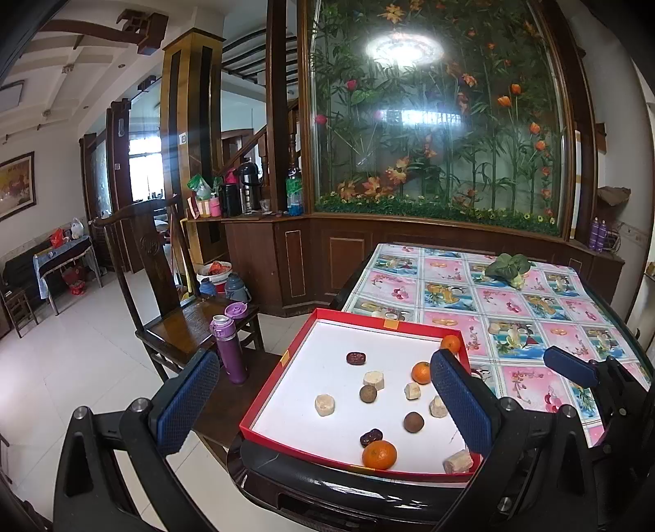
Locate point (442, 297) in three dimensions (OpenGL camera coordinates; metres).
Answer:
(0.274, -0.048, -0.541)

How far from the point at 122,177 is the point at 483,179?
386.3 centimetres

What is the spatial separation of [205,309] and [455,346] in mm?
997

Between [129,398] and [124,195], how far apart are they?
2.73m

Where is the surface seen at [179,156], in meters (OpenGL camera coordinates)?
(-1.196, 0.986, -1.649)

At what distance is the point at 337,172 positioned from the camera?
5.006 feet

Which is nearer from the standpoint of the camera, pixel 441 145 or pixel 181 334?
pixel 181 334

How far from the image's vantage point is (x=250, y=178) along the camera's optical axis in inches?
69.09

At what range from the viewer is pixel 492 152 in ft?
3.77

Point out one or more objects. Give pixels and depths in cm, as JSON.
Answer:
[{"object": "tray", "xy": [282, 359], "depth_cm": 32.3}]

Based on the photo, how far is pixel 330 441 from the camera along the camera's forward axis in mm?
237

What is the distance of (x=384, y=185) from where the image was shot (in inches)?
56.23

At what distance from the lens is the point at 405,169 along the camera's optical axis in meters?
1.36

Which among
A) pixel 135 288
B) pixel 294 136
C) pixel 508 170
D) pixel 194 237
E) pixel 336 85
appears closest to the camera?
pixel 508 170

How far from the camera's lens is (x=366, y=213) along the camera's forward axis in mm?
1511

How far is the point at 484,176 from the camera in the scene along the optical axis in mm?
1234

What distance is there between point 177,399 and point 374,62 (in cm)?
176.5

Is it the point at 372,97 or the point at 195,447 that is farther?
the point at 372,97
